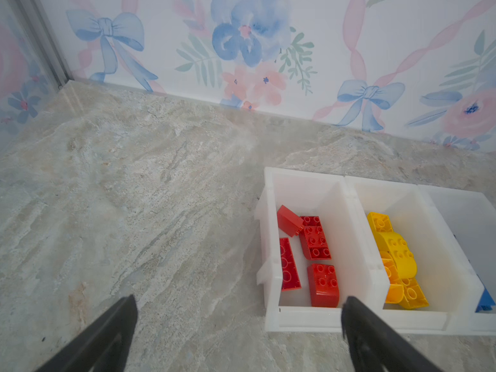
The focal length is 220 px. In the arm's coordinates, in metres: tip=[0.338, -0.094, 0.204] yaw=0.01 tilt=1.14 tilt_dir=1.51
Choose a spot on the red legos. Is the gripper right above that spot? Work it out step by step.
Red legos: pixel (314, 240)
Going straight down, the gripper lands at: (209, 344)
Error right in the image ≈ 0.140 m
Error up in the image ≈ 0.114 m
Image right, in the arm's axes = (cos(yaw), sin(yaw)) = (cos(0.01), sin(0.01)) = (1.000, 0.010)
Image up, in the arm's axes = (-sin(yaw), cos(yaw)) = (-0.010, 1.000)
Move = error right × image right + error up × image up = 0.140 × (1.000, 0.010) + 0.114 × (-0.010, 1.000) = (0.139, 0.115) m
New position = tip + move = (0.338, -0.094) + (0.139, 0.115) = (0.477, 0.021) m
Distance to move = √(0.139² + 0.115²) = 0.180 m
Lined up (within 0.02 m)? 0.180 ≥ 0.02, so no
